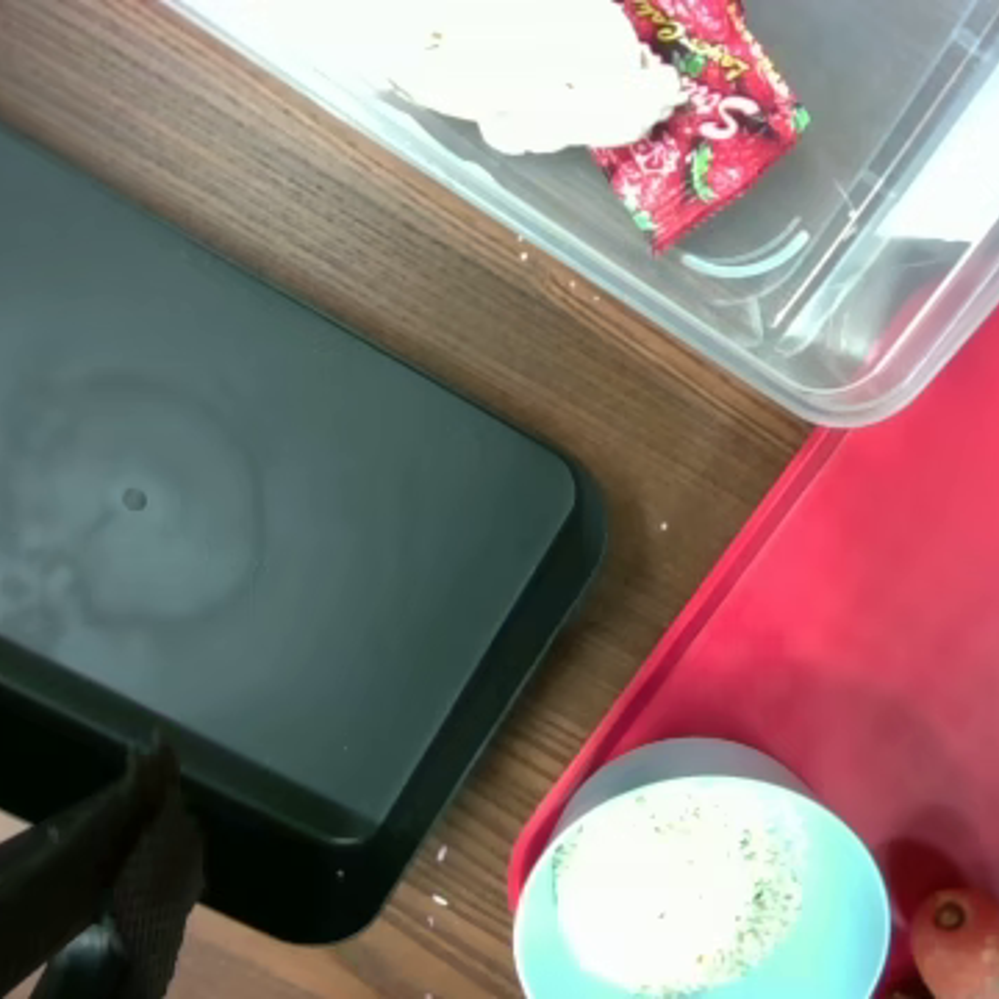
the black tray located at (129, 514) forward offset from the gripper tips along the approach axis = 19.0 centimeters.
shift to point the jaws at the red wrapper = 1.8 centimeters right, 4.5 centimeters up.
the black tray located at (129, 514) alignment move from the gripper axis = 16.2 centimeters left, 6.0 centimeters down.
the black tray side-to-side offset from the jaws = 16.2 centimeters left.
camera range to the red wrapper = 25.5 centimeters.
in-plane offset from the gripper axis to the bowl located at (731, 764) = 3.4 centimeters right, 13.3 centimeters down.
